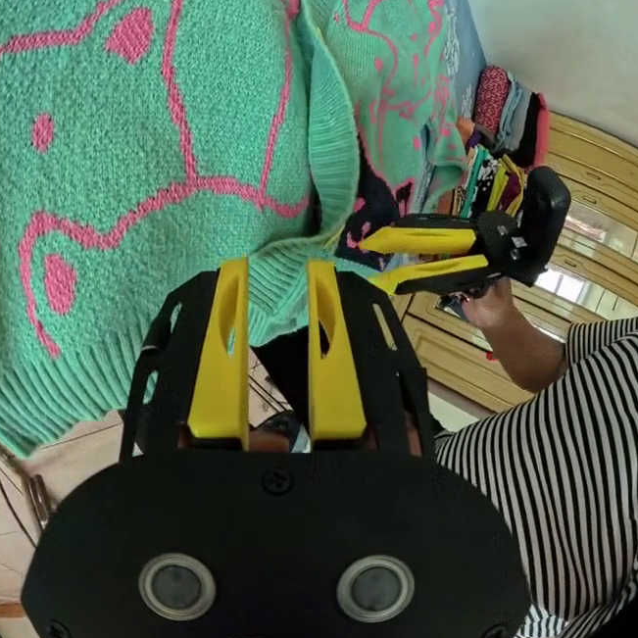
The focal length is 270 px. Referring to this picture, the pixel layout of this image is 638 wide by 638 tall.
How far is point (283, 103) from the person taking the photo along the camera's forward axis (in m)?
0.136

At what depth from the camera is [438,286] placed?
0.702 feet

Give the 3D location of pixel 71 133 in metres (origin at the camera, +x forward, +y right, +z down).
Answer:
(0.065, -0.102, -0.074)

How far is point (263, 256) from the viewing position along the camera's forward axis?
0.192 m

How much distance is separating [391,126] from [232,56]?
252 millimetres

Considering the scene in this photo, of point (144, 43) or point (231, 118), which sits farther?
point (231, 118)

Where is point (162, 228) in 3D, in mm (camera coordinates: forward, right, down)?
(122, -81, -45)

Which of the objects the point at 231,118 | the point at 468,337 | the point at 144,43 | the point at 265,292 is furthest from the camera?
the point at 468,337

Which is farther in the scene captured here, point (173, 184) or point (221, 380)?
point (173, 184)

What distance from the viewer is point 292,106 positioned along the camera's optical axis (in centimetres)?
14.3

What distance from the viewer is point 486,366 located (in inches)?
72.51

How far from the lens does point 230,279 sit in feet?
0.337

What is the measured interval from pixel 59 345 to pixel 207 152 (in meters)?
0.131

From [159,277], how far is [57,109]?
102 millimetres

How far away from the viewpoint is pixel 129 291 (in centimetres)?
12.0

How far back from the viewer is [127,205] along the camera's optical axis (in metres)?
0.101

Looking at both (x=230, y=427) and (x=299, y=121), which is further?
(x=299, y=121)

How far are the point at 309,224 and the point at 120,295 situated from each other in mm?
162

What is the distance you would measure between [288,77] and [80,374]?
0.217 meters

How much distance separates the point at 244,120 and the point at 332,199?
0.096 meters

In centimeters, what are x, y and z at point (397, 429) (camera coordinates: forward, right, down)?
(7.0, 2.1, 2.9)

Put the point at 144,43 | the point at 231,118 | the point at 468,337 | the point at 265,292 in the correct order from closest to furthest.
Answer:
the point at 144,43 → the point at 231,118 → the point at 265,292 → the point at 468,337

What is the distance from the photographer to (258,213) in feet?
0.577
